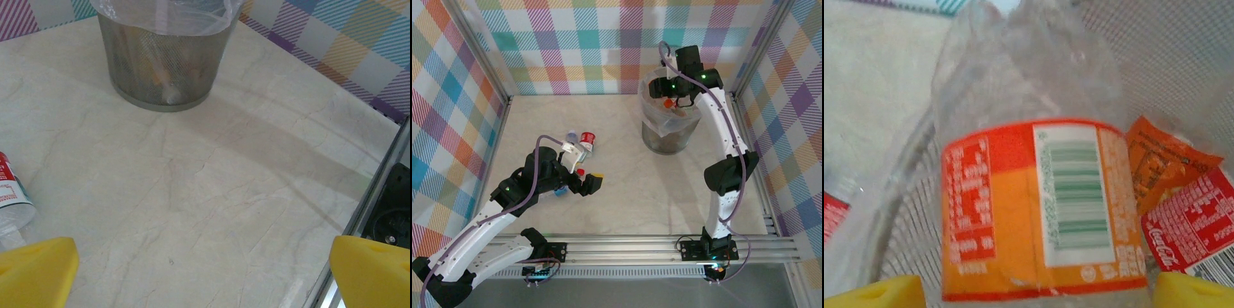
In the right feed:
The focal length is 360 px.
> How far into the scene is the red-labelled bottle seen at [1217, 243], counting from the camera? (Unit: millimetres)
146 millimetres, roughly.
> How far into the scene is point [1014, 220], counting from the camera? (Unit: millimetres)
88 millimetres, roughly.
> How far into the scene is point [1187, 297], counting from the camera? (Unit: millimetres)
74 millimetres, roughly.
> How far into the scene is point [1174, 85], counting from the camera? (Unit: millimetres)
200 millimetres, roughly.
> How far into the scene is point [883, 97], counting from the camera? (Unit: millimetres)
494 millimetres, roughly.
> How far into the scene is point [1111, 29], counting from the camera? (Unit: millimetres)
164 millimetres, roughly.
